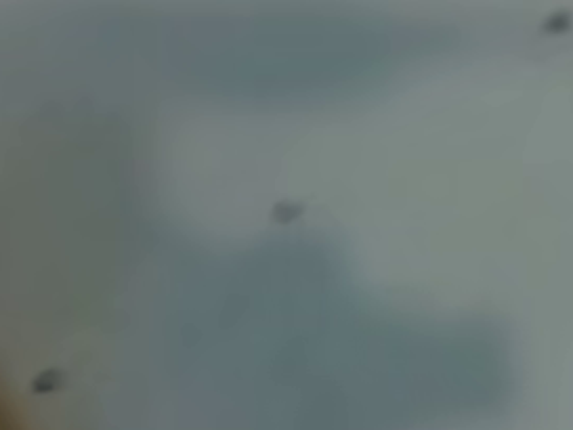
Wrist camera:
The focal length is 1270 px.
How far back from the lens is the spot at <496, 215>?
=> I'd estimate 0.364 metres.
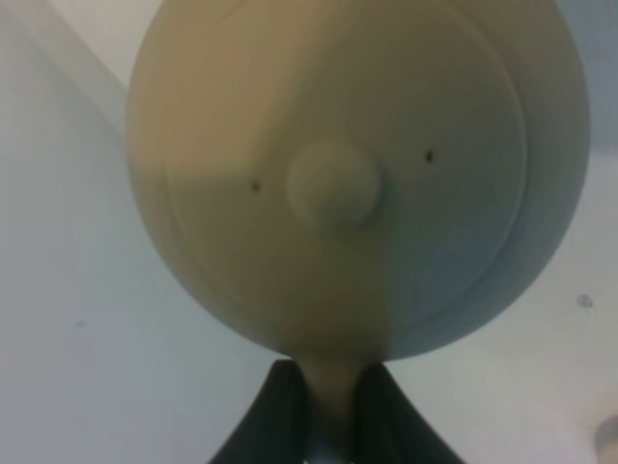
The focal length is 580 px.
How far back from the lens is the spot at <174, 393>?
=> I'd estimate 0.400 metres.
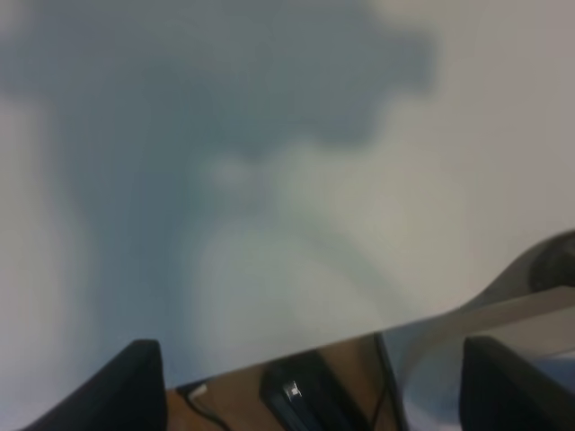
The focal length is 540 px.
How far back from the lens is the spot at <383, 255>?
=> I'd estimate 0.274 metres.
